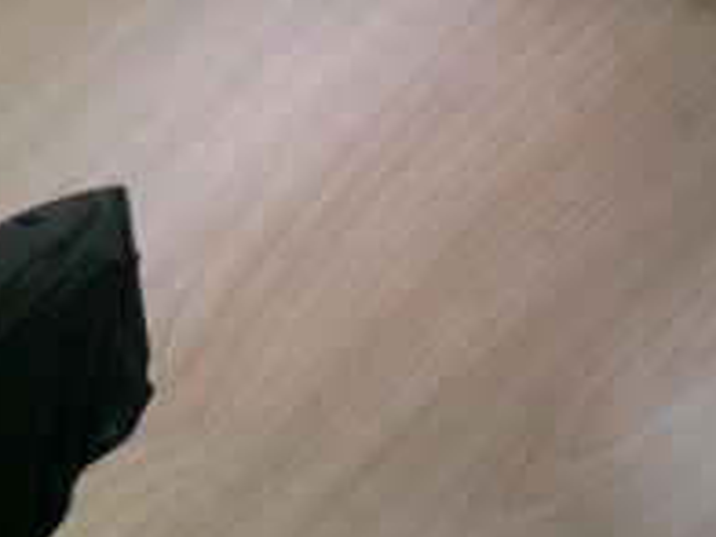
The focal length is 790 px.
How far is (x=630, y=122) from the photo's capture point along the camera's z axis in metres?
0.24

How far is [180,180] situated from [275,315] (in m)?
0.05

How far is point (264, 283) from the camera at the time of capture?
0.879 ft

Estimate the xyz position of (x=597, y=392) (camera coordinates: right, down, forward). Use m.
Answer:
(0.080, 0.041, 0.259)

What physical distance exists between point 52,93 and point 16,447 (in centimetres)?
22.0

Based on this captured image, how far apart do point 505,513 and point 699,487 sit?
0.07 meters

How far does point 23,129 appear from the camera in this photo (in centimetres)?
27.1

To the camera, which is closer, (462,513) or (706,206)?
(706,206)

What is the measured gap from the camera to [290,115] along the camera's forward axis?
25.8 centimetres

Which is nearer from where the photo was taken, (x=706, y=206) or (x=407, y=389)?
(x=706, y=206)

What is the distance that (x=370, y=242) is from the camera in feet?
0.86

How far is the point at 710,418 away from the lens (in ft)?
0.84

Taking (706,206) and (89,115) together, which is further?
(89,115)

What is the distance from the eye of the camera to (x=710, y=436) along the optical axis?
256 mm

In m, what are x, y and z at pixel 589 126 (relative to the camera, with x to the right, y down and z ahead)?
(0.075, -0.046, 0.245)

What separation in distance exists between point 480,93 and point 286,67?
0.207 feet

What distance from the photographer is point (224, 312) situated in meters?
0.27

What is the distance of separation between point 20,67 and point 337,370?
14.4 cm

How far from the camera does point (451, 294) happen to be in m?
0.26

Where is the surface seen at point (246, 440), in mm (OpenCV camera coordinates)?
(-36, 57, 277)

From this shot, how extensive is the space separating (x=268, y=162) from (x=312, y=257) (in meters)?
0.03
